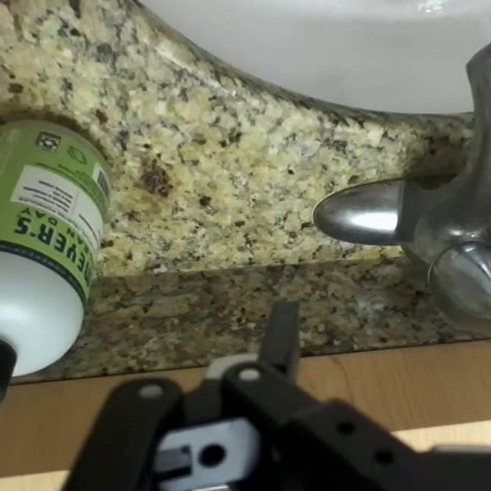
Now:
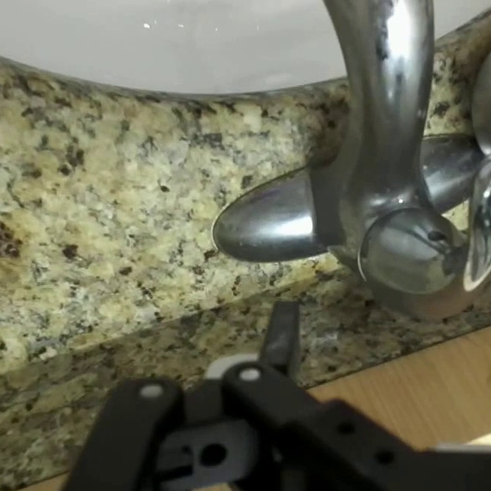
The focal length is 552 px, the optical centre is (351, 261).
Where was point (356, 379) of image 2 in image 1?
[400, 353]
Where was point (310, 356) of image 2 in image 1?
[367, 326]
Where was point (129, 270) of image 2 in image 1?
[242, 223]
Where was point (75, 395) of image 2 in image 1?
[181, 310]
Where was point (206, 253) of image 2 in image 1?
[303, 224]
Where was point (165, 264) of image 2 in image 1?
[270, 225]
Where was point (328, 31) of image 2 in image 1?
[451, 78]
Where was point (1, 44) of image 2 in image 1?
[207, 42]
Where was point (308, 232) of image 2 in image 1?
[390, 230]
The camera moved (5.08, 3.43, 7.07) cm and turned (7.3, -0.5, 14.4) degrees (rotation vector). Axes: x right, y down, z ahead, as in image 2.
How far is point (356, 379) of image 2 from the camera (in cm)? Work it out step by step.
Match in image 1: (400, 353)
Lens distortion: small
With the camera's turn undone = (400, 353) rotated by (-7.3, 0.5, -14.4) degrees = (437, 410)
Disparity in x = 437 − 356 = 81 px
Pixels from centre = 437 − 351 = 86 px
Depth = (focal length × move right − pixels from centre × move ahead) / disparity = (552 × 5.08 − 86 × 7.07) / 81 = (2804.16 − 608.02) / 81 = 2196.14 / 81 = 27.1 cm
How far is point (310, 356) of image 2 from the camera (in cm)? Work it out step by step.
Match in image 1: (367, 326)
Lens distortion: small
With the camera's turn undone = (367, 326) rotated by (-7.3, 0.5, -14.4) degrees = (397, 391)
Disparity in x = 397 − 310 = 87 px
Pixels from centre = 397 − 351 = 46 px
Depth = (focal length × move right − pixels from centre × move ahead) / disparity = (552 × 5.08 − 46 × 7.07) / 87 = (2804.16 − 325.22) / 87 = 2478.94 / 87 = 28.5 cm
